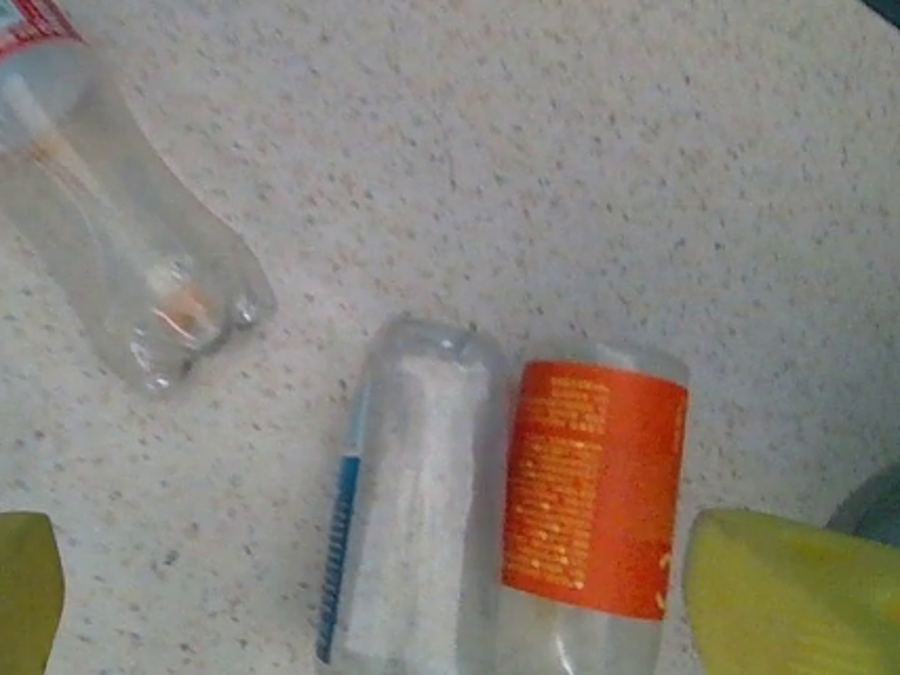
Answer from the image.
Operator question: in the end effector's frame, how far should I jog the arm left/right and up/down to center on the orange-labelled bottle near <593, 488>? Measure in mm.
right: 72 mm, then down: 113 mm
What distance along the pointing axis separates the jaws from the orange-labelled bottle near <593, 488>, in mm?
132 mm
